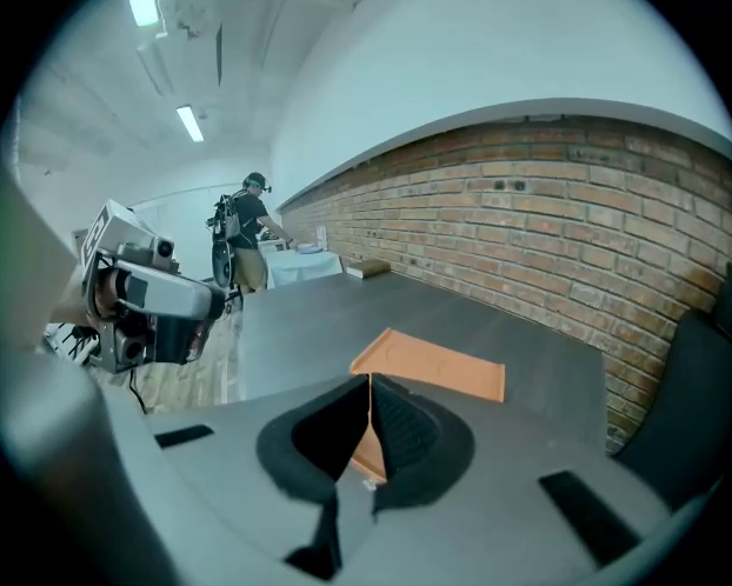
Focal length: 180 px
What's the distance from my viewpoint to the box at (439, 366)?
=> 28.5 centimetres.
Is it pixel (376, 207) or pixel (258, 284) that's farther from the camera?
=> Pixel (258, 284).
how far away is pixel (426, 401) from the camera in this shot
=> Roughly 7.3 centimetres.
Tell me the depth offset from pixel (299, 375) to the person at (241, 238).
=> 97.8 centimetres more distance.
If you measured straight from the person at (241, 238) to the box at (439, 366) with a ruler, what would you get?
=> Roughly 172.4 centimetres.
